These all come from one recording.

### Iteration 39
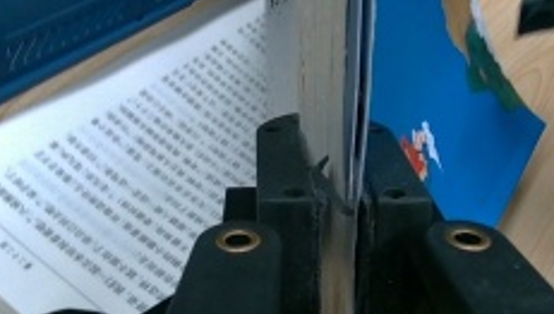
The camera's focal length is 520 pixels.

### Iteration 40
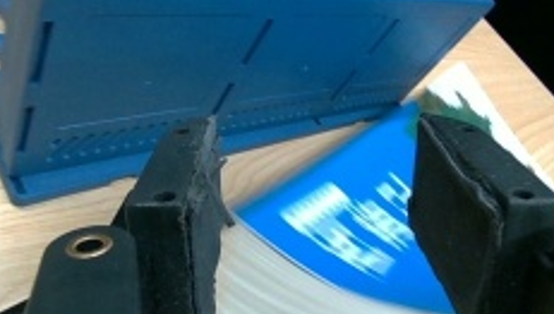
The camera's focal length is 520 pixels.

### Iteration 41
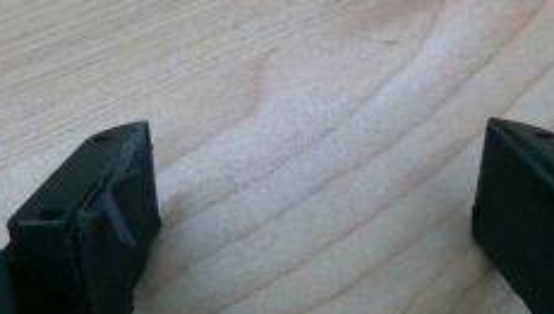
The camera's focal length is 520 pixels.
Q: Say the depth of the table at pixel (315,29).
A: 0.130 metres.
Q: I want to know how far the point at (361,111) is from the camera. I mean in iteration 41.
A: 0.119 metres.
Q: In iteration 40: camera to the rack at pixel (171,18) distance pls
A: 0.167 metres.
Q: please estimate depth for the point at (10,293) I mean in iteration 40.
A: 0.173 metres.
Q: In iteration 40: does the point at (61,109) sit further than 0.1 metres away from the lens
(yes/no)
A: Yes.
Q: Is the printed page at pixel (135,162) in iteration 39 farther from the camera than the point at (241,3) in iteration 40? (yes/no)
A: Yes.
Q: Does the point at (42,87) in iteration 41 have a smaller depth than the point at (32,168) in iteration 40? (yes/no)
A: Yes.
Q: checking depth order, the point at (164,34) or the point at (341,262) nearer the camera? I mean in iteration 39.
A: The point at (341,262).
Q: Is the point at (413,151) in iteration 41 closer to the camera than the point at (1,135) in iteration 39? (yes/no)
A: Yes.
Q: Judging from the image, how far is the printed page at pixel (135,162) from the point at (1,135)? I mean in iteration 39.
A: 0.054 metres.
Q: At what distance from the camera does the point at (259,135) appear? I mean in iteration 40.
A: 0.269 metres.
